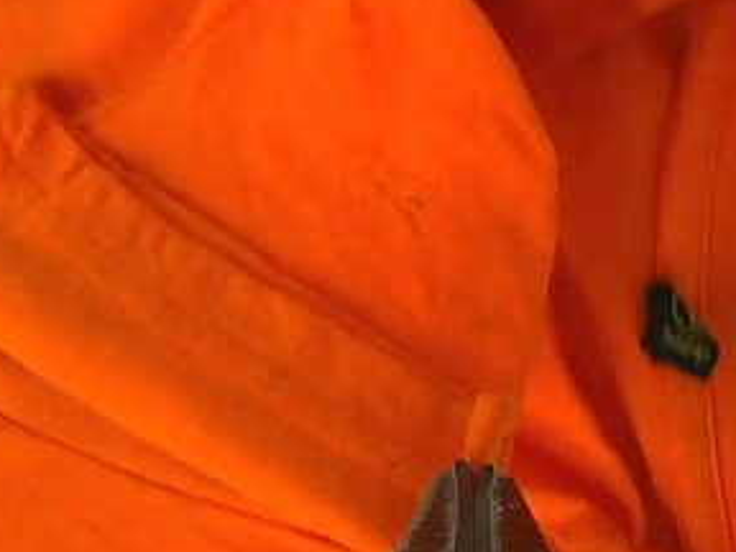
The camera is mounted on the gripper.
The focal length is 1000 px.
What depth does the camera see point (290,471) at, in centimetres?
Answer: 24.0 cm.
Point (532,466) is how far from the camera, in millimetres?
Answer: 213 mm.
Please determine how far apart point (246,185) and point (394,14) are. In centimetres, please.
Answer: 5.9 cm.
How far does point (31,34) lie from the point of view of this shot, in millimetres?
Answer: 278 mm.
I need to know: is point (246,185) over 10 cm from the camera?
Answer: Yes.
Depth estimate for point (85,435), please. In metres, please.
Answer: 0.280 m.
